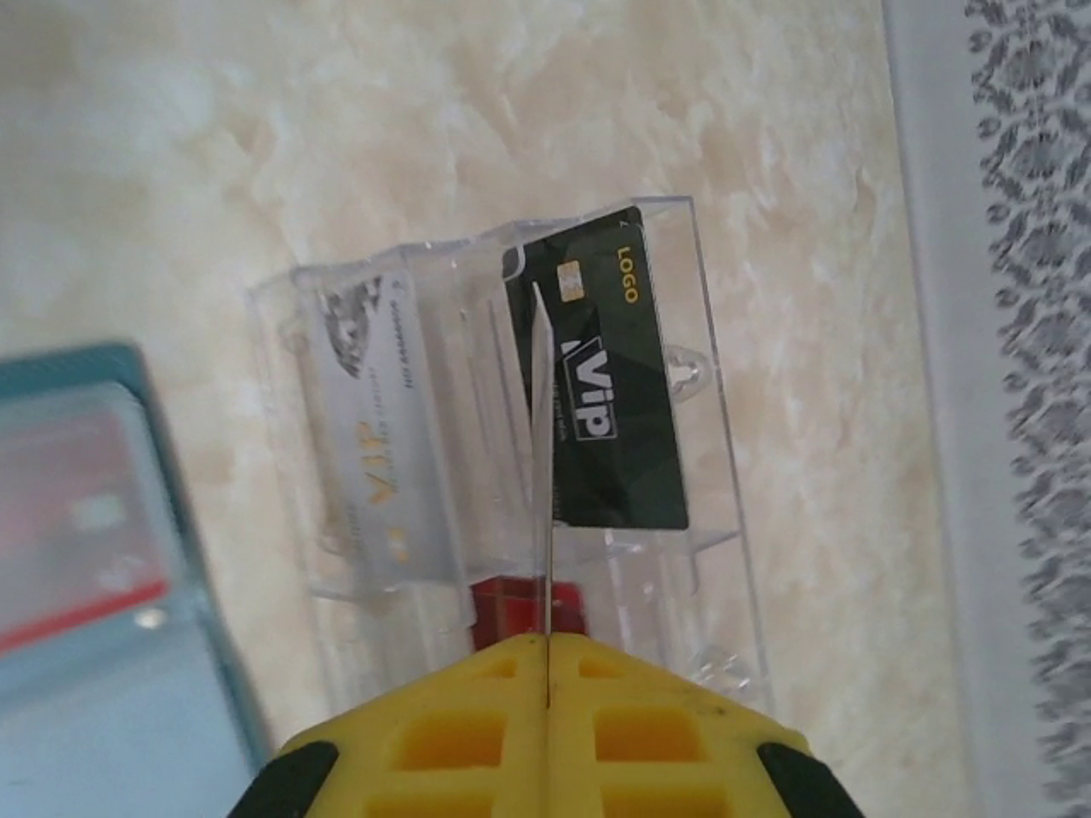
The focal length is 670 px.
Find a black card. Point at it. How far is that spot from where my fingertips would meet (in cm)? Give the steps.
Where the fingertips would meet: at (550, 669), depth ≈ 9.3 cm
Black card: at (616, 438), depth ≈ 19.4 cm
Forward = object depth − fingertip depth = 19.4 − 9.3 = 10.1 cm
Right of the fingertips ≈ 2.0 cm
Down from the fingertips ≈ -2.9 cm
Total distance = √(forward² + right² + down²) = √(10.1² + 2.0² + (-2.9)²) = 10.7 cm
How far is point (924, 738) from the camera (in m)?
0.452
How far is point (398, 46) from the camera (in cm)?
24.7
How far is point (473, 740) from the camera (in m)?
0.072
